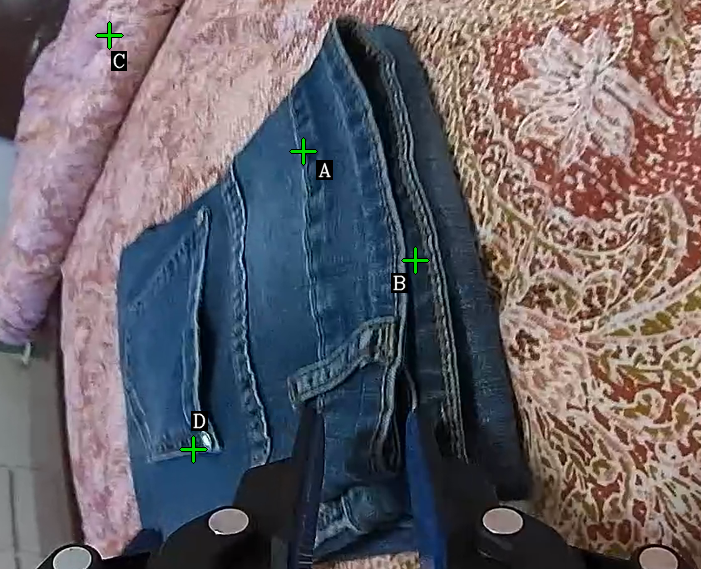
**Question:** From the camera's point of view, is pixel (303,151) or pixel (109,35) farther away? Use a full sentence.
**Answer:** For pixel (109,35) versus pixel (303,151), the deeper object is pixel (109,35).

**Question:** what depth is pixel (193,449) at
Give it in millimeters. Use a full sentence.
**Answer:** Pixel (193,449) is at a depth of 236 millimetres.

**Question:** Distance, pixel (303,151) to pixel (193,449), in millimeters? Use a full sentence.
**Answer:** The segment joining pixel (303,151) and pixel (193,449) has a length of 151 millimetres.

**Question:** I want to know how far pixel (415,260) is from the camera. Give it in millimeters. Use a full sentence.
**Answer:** The distance from the camera to pixel (415,260) is 156 millimetres.

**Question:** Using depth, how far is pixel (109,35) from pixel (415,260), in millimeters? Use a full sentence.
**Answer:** A straight line from pixel (109,35) to pixel (415,260) would be 833 millimetres long.

